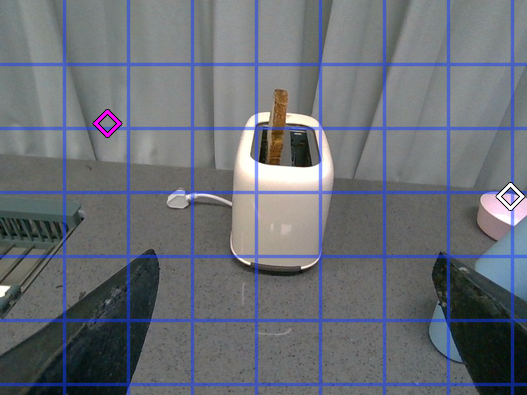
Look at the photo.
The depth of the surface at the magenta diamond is 701 mm.
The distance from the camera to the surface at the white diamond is 619 mm.
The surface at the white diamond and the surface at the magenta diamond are 824 mm apart.
